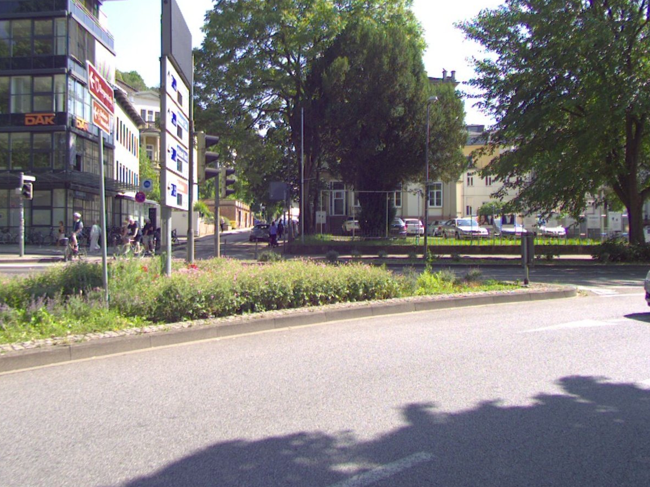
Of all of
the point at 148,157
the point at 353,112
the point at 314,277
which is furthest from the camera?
the point at 148,157

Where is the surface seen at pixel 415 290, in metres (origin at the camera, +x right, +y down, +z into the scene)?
(1.67, 0.84, 10.61)

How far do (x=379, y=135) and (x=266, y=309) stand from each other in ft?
73.2

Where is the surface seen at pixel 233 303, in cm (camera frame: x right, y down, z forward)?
(-136, 85, 794)

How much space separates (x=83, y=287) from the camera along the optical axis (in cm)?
876

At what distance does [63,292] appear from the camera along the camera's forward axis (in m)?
8.92

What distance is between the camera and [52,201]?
3020 cm

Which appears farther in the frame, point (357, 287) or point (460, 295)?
point (460, 295)

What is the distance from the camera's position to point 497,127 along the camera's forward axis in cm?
2575

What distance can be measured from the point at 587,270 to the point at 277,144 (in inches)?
1181

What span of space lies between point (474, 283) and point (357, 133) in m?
16.6

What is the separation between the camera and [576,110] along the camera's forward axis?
25.2 m

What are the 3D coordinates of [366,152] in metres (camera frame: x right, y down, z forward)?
(2.02, -4.44, 27.88)

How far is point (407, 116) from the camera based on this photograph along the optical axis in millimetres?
30417

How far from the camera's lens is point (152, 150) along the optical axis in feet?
197

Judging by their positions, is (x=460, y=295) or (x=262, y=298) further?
(x=460, y=295)

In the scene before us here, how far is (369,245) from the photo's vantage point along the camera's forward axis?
28583 mm

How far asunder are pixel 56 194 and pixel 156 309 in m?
27.6

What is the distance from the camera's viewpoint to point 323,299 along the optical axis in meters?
9.26

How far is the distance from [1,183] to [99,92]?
27.6 meters

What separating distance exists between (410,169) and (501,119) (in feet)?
20.2

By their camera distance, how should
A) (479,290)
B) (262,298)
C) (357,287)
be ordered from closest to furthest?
(262,298), (357,287), (479,290)

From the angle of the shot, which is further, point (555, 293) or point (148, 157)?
point (148, 157)
